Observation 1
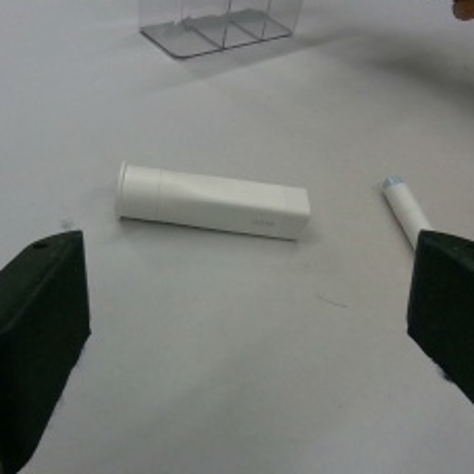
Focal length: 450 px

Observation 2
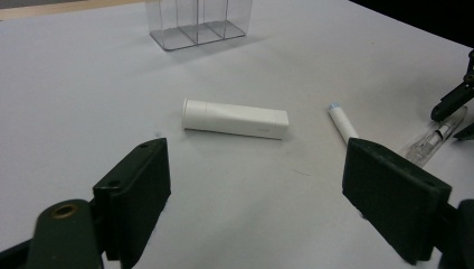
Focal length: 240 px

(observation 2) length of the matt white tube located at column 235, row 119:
87 mm.
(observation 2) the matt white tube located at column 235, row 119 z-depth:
199 mm.
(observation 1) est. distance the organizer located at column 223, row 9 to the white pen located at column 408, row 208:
198 mm.
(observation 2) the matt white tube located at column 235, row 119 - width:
24 mm.
